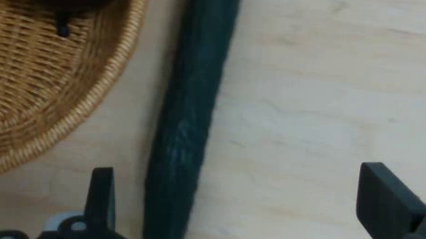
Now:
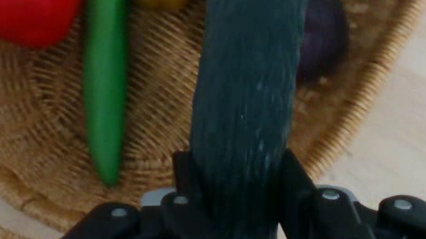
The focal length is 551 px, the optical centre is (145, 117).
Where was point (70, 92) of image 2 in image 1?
out of view
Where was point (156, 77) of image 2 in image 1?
out of view
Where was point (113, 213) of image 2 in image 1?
on the gripper
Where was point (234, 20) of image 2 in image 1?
out of view
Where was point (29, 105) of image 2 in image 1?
out of view
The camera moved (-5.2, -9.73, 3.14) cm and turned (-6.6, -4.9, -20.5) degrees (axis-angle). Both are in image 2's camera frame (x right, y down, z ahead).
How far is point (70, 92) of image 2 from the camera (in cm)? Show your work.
Match in image 1: out of view, so can't triangulate
Estimated depth ≈ 36.4 cm
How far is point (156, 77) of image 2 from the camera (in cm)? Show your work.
Match in image 1: out of view, so can't triangulate
Estimated depth ≈ 36.1 cm
